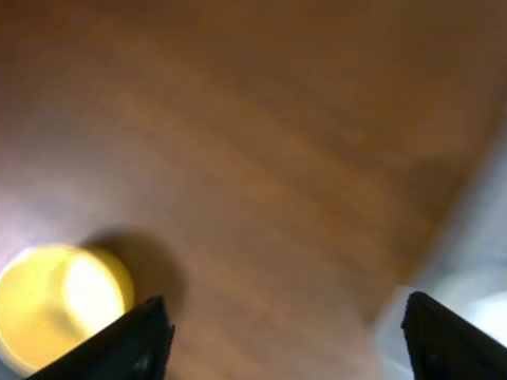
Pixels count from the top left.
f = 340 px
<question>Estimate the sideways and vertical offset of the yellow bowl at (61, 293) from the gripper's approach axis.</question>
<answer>The gripper should go 23.7 cm to the left and 17.8 cm down.</answer>
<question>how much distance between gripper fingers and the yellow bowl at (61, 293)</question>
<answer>I estimate 35.7 cm.</answer>
